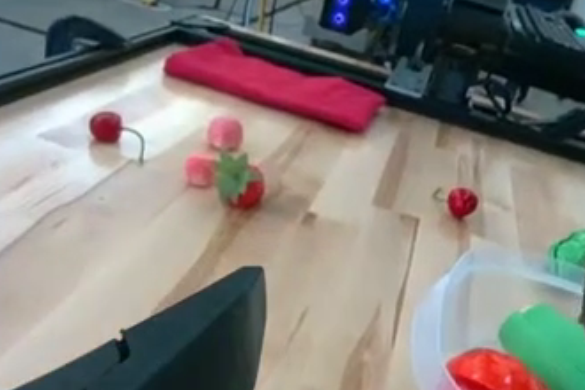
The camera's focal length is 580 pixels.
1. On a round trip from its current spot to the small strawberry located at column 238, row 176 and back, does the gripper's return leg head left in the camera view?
no
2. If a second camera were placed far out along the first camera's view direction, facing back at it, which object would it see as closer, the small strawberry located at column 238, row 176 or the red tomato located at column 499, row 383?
the small strawberry
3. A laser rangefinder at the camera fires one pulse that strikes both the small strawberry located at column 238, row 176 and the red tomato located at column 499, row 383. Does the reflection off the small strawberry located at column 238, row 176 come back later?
yes
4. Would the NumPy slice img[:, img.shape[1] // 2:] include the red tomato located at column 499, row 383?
yes
